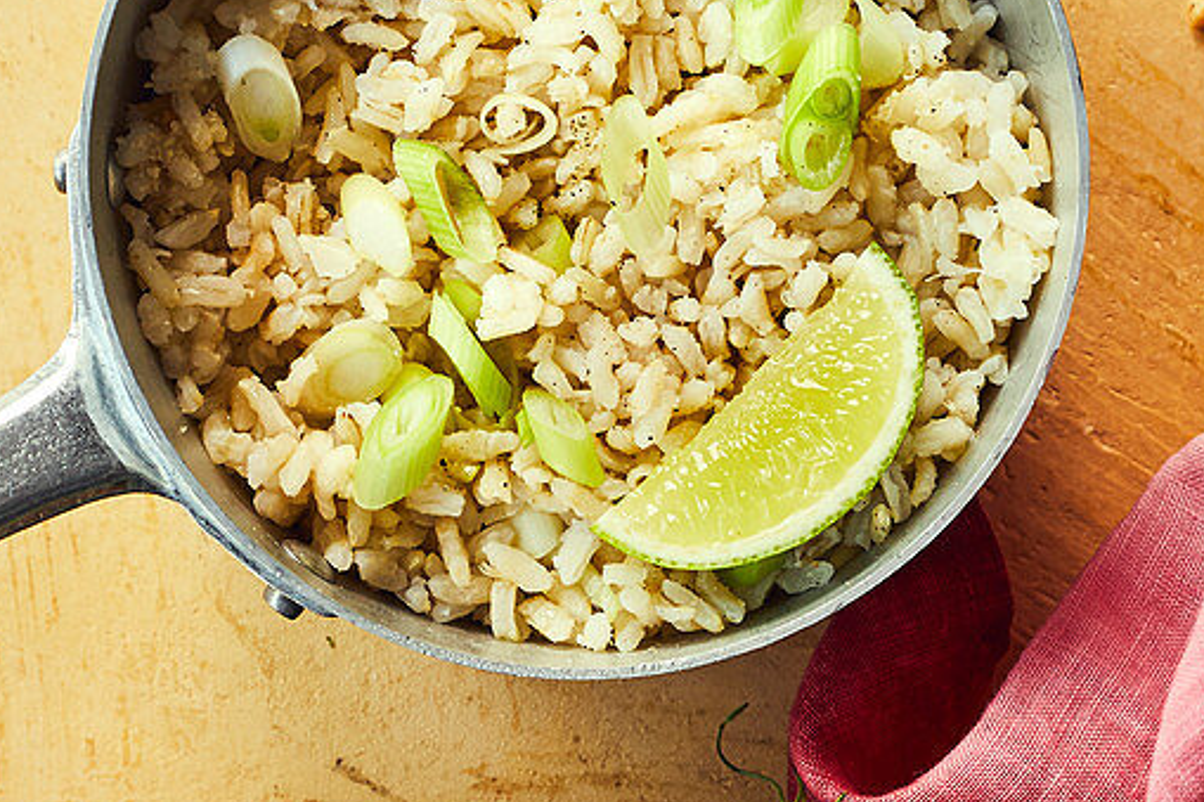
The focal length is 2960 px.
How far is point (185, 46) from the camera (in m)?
0.443
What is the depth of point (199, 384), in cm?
44.2
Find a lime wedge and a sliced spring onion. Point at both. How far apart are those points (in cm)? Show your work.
Lime wedge: pixel (786, 436), depth ≈ 43.1 cm
Sliced spring onion: pixel (821, 107), depth ≈ 42.4 cm
Difference across the image ≈ 4.6 cm
Depth difference = 43.1 - 42.4 = 0.7 cm
Distance = sqrt(difference across the image^2 + depth difference^2) = sqrt(4.6^2 + 0.7^2) = 4.7 cm
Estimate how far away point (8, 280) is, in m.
0.480
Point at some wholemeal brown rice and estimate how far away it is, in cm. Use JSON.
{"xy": [528, 98], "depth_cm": 43.7}
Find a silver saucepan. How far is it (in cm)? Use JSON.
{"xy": [114, 374], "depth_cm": 41.5}
